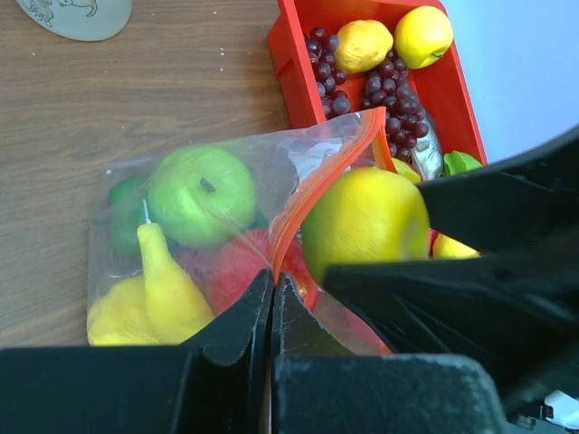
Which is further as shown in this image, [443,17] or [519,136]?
[519,136]

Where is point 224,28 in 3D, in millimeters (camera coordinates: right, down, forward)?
(-84, -229, 419)

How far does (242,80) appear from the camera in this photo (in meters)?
0.422

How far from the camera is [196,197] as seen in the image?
0.232 metres

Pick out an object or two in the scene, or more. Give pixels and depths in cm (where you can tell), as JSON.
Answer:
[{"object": "green apple", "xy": [201, 194], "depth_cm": 23.2}, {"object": "yellow pear", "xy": [163, 280], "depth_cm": 20.4}, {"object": "bag", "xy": [308, 159]}, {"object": "red fruit", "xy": [238, 272]}]

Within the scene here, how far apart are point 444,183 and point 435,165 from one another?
0.360 meters

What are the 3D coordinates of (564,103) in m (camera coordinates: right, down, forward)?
(0.442, -0.191, 0.572)

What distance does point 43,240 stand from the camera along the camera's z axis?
30.5 centimetres

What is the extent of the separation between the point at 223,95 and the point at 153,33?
94mm

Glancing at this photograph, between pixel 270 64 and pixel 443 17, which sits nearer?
pixel 270 64

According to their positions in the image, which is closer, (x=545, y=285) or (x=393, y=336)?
(x=545, y=285)

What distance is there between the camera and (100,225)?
0.319m

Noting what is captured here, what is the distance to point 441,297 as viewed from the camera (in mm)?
122

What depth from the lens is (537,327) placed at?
0.331 feet

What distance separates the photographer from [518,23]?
590 mm

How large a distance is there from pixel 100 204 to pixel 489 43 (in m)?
0.690

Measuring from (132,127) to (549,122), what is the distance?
25.59 inches

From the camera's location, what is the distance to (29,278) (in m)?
0.296
